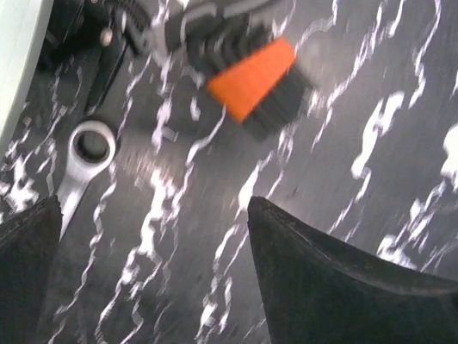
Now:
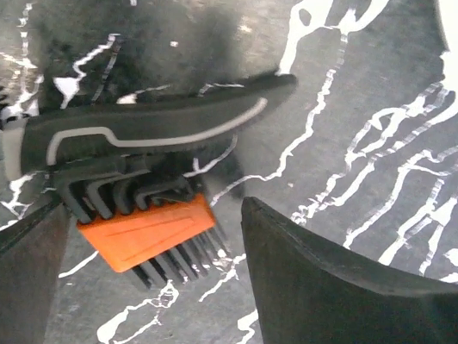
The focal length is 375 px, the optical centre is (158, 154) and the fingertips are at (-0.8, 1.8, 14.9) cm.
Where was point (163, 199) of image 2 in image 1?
[256, 46]
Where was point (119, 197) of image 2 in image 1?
[228, 50]
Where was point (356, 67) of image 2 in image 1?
out of view
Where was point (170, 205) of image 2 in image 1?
[262, 49]
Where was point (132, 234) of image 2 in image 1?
[242, 78]
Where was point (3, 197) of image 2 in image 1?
[156, 87]
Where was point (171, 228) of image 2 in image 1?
[267, 67]
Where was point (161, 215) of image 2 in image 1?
[257, 57]
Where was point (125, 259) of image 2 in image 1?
[243, 104]
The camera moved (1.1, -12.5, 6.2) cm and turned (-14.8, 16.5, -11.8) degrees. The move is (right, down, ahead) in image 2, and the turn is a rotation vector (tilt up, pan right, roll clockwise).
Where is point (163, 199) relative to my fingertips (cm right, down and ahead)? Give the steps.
Match in image 1: (256, 46)
Lens distortion: small
With the camera's turn undone = (256, 46) rotated by (14.8, -16.5, 11.8) degrees = (182, -49)
Parallax in y = -49 - 199 = -248 px
Pixels from centre = -49 - 154 = -203 px
Depth = (focal length * move down - pixels from centre * move ahead) / parallax = (375 * (-12.5) - (-203) * 6.2) / (-248) = (-4687.5 - (-1258.6)) / (-248) = -3428.9 / (-248) = 13.8 cm
Right of the camera = (x - centre x) * depth / focal length = (163 - 158) * 13.8 / 375 = 0.2 cm
Down from the camera = (y - centre y) * depth / focal length = (199 - 154) * 13.8 / 375 = 1.7 cm
Offset = (right, down, depth) - fingertips = (0.2, 1.7, 13.8) - (-0.8, 1.8, 14.9) = (1.0, -0.1, -1.1) cm
Would closing now pinch that exact spot? yes
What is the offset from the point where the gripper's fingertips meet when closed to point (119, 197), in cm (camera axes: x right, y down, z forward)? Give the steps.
Match in image 1: (228, 50)
Lens distortion: small
With the camera's turn undone = (228, 50) rotated by (14.8, -16.5, 11.8) degrees = (153, -54)
Parallax in y = -54 - 197 = -251 px
Pixels from centre = -54 - 154 = -208 px
Depth = (focal length * move down - pixels from centre * move ahead) / parallax = (375 * (-12.5) - (-208) * 6.2) / (-251) = (-4687.5 - (-1289.6)) / (-251) = -3397.9 / (-251) = 13.5 cm
Right of the camera = (x - centre x) * depth / focal length = (119 - 158) * 13.5 / 375 = -1.4 cm
Down from the camera = (y - centre y) * depth / focal length = (197 - 154) * 13.5 / 375 = 1.5 cm
Offset = (right, down, depth) - fingertips = (-1.4, 1.5, 13.5) - (-0.8, 1.8, 14.9) = (-0.6, -0.3, -1.4) cm
Would closing now pinch that exact spot? maybe
